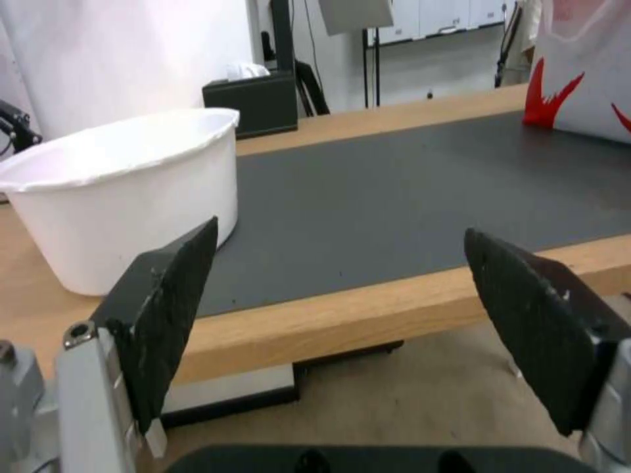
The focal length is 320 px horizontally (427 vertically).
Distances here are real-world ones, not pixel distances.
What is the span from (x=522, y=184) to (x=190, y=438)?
3.809ft

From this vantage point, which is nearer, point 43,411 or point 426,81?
point 43,411

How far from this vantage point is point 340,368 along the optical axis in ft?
4.182

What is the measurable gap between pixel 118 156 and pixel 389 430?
0.990 metres

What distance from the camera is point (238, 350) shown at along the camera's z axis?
0.793ft

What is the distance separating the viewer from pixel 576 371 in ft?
0.246

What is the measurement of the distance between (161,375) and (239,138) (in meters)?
0.675

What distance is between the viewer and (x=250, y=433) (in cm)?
110.4

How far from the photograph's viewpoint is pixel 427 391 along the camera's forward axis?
3.776 ft

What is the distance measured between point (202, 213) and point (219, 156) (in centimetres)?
4.4

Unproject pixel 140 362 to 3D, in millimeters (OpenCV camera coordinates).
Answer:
(-43, 23, 78)

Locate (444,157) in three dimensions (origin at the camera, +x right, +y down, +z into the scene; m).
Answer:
(0.196, -0.089, 0.476)

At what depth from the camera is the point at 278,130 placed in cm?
72.7

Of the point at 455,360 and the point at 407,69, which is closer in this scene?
the point at 455,360

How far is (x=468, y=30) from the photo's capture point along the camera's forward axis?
2.860m

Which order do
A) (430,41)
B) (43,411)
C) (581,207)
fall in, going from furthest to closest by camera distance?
(430,41) > (581,207) > (43,411)

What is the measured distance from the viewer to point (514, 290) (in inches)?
3.74

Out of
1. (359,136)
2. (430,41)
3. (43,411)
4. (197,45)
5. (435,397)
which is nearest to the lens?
(43,411)

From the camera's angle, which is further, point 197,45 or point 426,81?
point 426,81

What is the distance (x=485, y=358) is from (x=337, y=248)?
117.6 centimetres

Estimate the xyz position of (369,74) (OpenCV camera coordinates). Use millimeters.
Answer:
(504, -1105, 2903)

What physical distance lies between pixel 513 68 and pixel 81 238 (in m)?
2.401

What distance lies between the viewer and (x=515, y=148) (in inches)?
18.62
